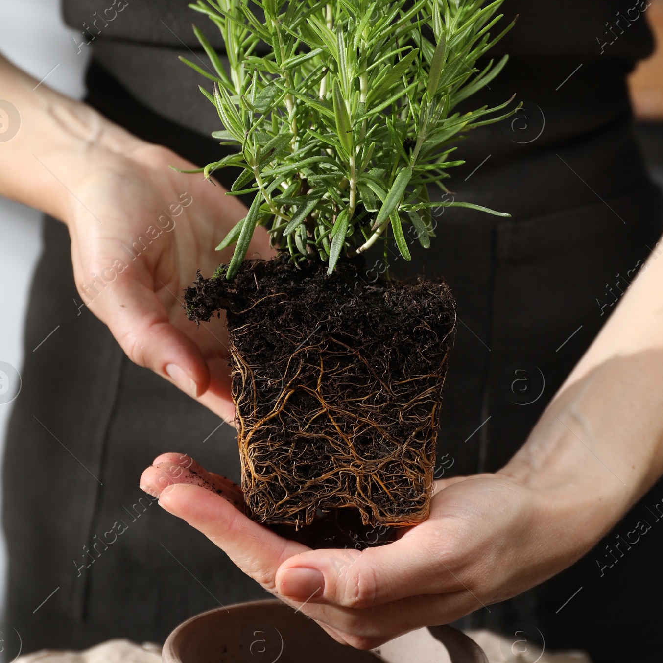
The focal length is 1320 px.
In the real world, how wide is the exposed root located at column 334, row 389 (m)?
0.084
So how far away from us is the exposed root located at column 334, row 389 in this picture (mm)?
491
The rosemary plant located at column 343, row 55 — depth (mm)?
480
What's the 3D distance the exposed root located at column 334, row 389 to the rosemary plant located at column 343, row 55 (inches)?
4.8
